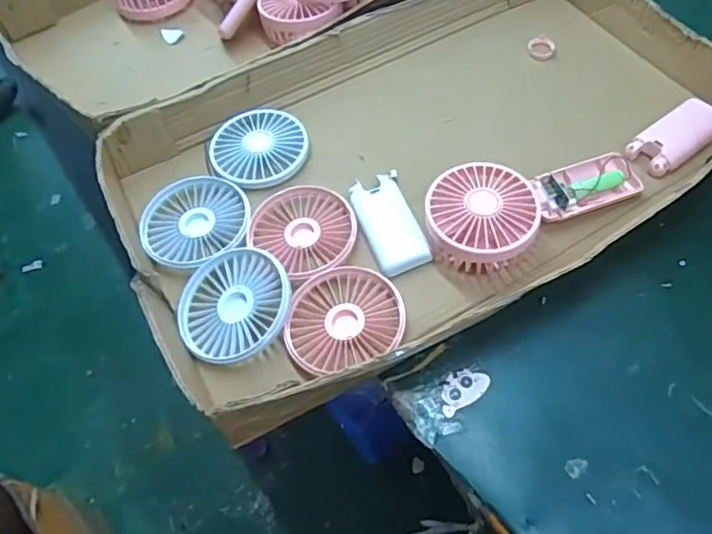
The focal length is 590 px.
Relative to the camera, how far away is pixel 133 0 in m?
0.676

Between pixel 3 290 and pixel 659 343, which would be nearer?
pixel 659 343

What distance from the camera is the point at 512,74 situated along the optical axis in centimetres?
56.5

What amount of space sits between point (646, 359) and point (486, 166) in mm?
186

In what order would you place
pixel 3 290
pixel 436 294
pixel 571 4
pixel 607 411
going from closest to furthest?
pixel 607 411
pixel 436 294
pixel 571 4
pixel 3 290

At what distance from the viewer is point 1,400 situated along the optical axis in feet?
4.155

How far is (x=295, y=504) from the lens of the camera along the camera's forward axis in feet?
3.580

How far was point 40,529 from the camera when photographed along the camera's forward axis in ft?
2.788

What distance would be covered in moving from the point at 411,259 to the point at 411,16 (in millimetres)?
281

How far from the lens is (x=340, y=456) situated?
1.095 metres

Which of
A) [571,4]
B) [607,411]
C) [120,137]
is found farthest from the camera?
[571,4]

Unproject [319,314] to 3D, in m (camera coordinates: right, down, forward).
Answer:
(-0.025, 0.034, 0.458)

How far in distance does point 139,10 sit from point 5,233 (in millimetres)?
879

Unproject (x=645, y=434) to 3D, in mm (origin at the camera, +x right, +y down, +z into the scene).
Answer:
(192, 110, 389)

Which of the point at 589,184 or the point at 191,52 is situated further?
the point at 191,52

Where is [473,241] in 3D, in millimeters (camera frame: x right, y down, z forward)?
(89, -20, 435)

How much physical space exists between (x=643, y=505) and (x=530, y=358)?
112mm

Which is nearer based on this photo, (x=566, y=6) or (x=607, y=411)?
(x=607, y=411)

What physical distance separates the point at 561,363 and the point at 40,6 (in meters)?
0.656

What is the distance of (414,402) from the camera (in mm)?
423

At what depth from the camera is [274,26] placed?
60.9 cm

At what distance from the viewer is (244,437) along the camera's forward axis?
403mm

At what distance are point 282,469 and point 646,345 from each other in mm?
827
